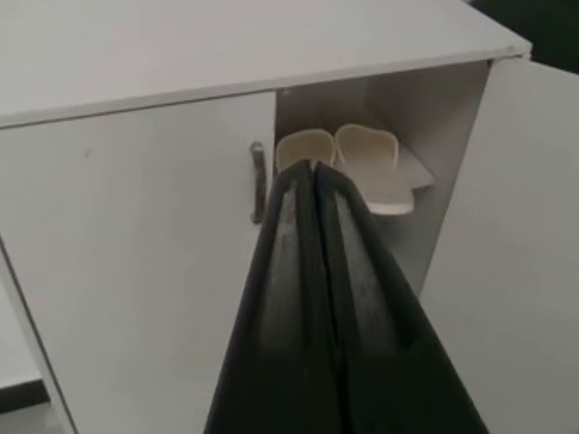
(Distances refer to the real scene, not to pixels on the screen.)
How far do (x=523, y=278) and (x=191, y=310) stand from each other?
1.075 feet

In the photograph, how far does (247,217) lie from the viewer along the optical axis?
17.85 inches

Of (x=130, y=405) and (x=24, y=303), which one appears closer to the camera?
(x=24, y=303)

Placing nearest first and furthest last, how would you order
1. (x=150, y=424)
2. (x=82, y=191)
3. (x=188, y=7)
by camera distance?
(x=82, y=191), (x=188, y=7), (x=150, y=424)

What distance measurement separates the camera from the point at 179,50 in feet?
1.309

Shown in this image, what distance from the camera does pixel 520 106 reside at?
46.9 cm

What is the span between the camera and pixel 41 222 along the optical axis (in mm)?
378

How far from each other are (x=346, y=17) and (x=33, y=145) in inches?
10.83

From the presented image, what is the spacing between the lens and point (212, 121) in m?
0.383

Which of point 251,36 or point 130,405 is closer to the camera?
point 251,36

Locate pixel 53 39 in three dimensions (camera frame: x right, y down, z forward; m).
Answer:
(-0.177, -0.133, 0.408)

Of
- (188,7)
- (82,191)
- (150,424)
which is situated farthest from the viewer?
(150,424)

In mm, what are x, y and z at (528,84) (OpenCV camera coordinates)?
(193, -107, 456)

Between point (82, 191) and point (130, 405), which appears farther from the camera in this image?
point (130, 405)

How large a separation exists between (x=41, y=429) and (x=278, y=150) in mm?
606

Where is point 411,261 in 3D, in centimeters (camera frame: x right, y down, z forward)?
(14.6, 5.3, 68.1)

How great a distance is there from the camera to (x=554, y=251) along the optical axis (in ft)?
1.739

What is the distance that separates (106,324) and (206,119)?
0.205 m

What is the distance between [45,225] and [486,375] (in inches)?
21.18

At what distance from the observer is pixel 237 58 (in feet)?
1.299

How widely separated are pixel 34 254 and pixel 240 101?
0.183 metres

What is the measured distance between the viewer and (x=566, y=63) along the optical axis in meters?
0.573

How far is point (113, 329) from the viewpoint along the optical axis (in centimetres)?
47.6
